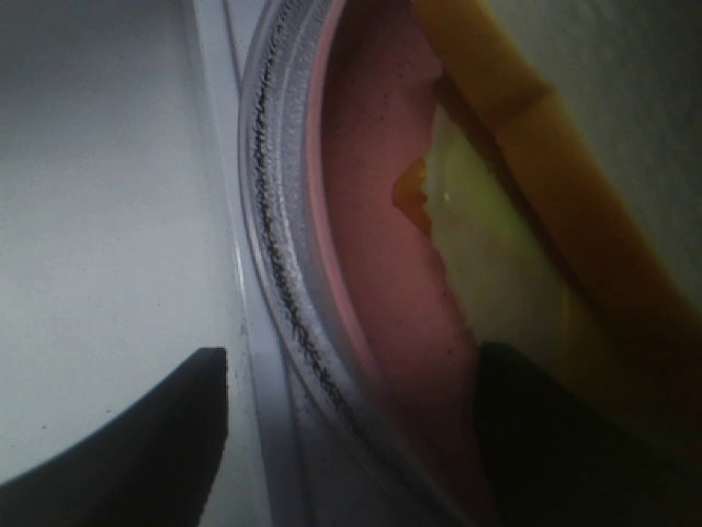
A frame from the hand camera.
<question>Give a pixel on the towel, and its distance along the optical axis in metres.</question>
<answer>not in view</answer>
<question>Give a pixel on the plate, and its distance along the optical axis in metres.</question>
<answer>[373, 220], 0.147m</answer>
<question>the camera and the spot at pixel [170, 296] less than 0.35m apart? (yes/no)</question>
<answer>yes</answer>
